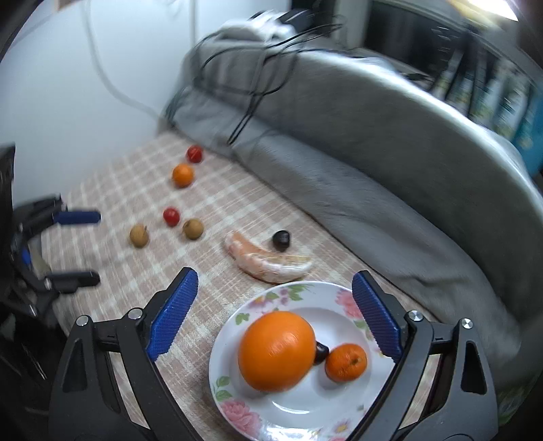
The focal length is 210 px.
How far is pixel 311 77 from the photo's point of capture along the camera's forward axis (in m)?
0.225

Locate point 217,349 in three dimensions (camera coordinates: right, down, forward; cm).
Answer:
(-4.9, 12.0, 15.1)

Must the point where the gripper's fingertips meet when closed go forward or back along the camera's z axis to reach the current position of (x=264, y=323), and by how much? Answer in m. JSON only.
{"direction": "forward", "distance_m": 0.019}

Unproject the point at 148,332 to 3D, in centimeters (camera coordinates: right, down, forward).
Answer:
(-4.7, 4.5, 5.9)

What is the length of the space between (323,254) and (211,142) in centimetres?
27.8

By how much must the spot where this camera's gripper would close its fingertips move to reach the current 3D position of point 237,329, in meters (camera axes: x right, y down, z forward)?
(-0.033, 0.070, 0.039)

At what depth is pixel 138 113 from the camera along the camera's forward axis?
0.359 meters

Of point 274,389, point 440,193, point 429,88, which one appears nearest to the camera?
point 274,389

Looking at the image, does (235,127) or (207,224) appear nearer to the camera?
(207,224)

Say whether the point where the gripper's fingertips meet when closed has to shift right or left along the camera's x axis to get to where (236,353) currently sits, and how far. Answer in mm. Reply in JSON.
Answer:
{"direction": "left", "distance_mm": 34}

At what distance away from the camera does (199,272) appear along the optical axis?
0.229m

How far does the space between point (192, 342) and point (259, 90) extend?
36.0cm

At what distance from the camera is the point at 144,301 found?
7.64 inches

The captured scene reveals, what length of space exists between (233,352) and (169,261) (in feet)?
0.451

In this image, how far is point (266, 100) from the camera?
0.992 ft

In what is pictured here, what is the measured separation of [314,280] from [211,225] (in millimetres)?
150

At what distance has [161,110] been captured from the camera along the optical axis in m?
0.397

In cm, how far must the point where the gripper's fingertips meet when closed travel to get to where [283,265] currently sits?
9.0

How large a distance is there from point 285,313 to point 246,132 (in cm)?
27.4

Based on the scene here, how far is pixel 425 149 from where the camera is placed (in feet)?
0.570

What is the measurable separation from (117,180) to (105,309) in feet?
0.806

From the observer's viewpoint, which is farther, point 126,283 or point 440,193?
point 126,283

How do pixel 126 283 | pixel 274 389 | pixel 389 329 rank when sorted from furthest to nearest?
pixel 126 283 → pixel 274 389 → pixel 389 329

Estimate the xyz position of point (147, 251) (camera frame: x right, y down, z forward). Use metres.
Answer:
(-0.166, 0.049, 0.237)

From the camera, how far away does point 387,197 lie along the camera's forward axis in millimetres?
228

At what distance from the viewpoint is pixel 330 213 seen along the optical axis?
0.858 ft

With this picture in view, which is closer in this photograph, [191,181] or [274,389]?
[274,389]
